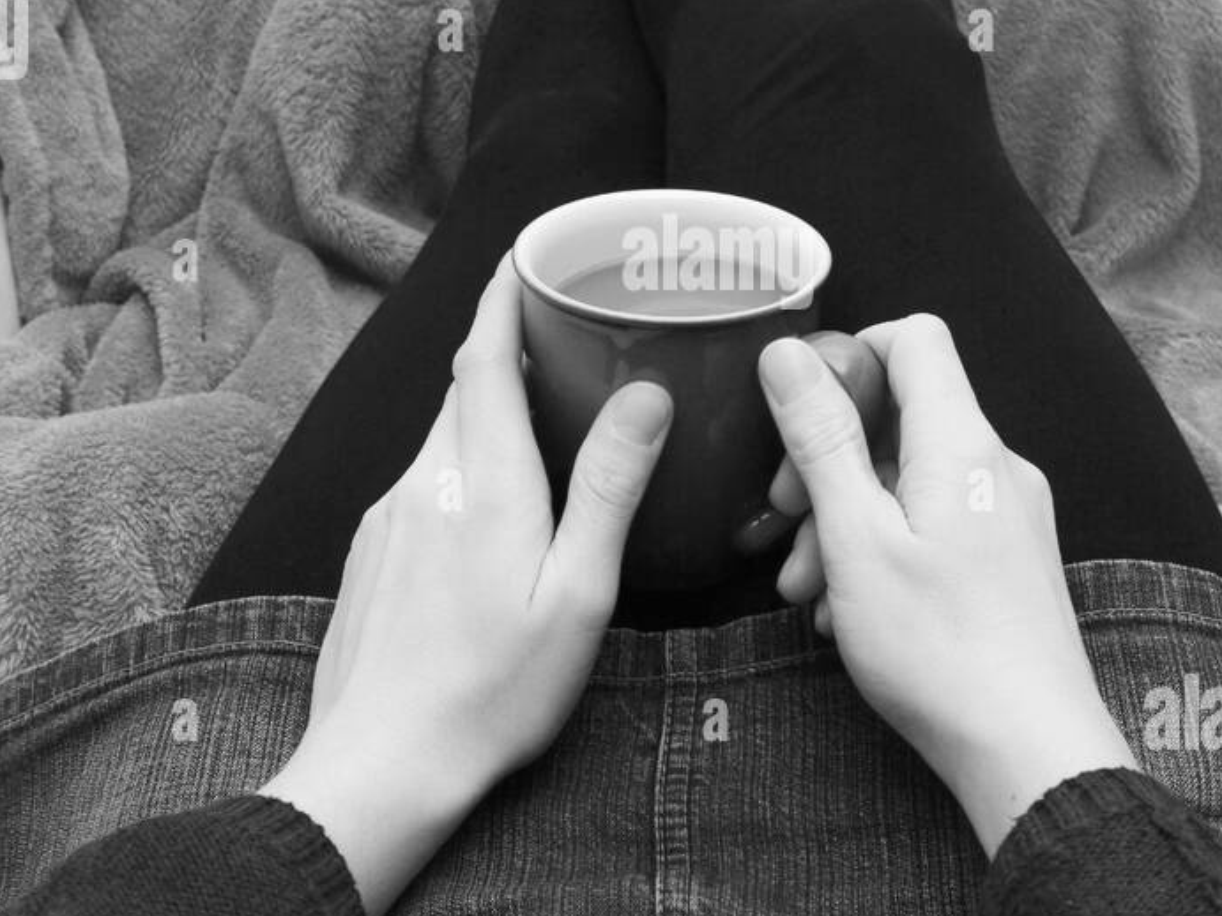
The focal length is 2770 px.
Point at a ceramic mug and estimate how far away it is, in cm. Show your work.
Pixel: (671, 336)
Edge pixels: (656, 188), (690, 586)
Size in pixels = √((690 - 656)² + (586 - 188)²) = 399 px
True size ≈ 10.4 cm
Depth = focal length · true size / size in pixels = 2770 · 10.4 / 399 = 72.2 cm
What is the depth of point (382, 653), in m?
0.700
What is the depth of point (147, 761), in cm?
72.4
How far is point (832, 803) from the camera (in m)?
0.715
